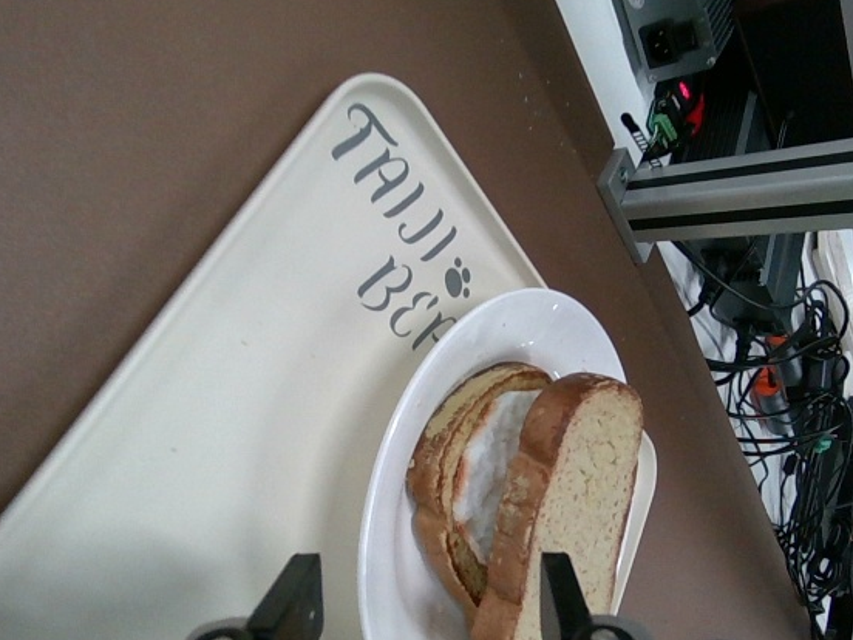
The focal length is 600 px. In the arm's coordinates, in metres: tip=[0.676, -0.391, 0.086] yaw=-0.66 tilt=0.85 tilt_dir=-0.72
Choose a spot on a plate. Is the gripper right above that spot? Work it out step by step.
Plate: at (413, 626)
Going straight down, the gripper lands at: (261, 504)
Offset right in the picture ~ 0.071 m
Offset up in the picture ~ -0.084 m
Picture right, in the arm's axes = (cos(yaw), sin(yaw)) = (cos(-0.66), sin(-0.66)) = (0.790, -0.613)
Picture up, in the arm's axes = (-sin(yaw), cos(yaw)) = (0.613, 0.790)
Move = offset right * picture right + offset up * picture up = 0.071 * (0.790, -0.613) + (-0.084) * (0.613, 0.790) = (0.005, -0.110) m
New position = tip + move = (0.676, -0.391) + (0.005, -0.110) = (0.681, -0.501) m
Distance to move = sqrt(0.005**2 + (-0.110)**2) = 0.110 m
Lined up (within 0.02 m)? 0.110 >= 0.02, so no
